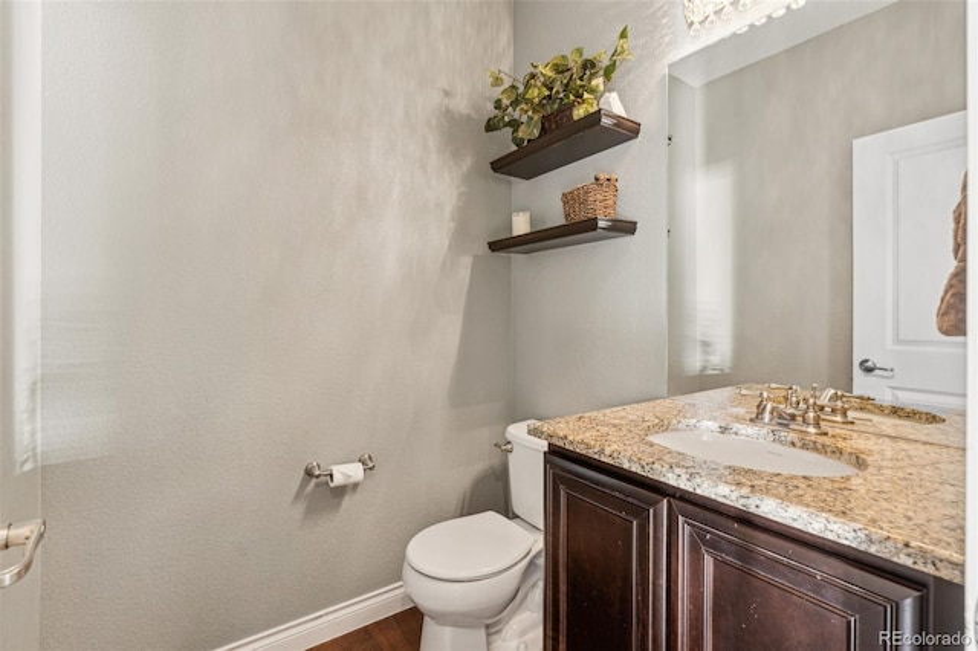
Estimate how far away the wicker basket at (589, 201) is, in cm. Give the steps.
Edges: (560, 198), (617, 198)
Real size ≈ 20.2 cm
Size in the image = 617 − 560 = 57 px
Focal length ≈ 460 px
Distance = focal length × real size ÷ size in the image = 460 × 20.2 ÷ 57 = 163.0 cm
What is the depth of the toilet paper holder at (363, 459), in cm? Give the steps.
Edges: (304, 472), (374, 461)
Real size ≈ 25.7 cm
Size in the image = √((374 − 304)² + (472 − 461)²) = 71 px
Distance = focal length × real size ÷ size in the image = 460 × 25.7 ÷ 71 = 166.5 cm
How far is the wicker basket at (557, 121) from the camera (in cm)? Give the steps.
Edges: (540, 136), (573, 105)
Real size ≈ 16.6 cm
Size in the image = √((573 − 540)² + (136 − 105)²) = 45 px
Distance = focal length × real size ÷ size in the image = 460 × 16.6 ÷ 45 = 169.7 cm
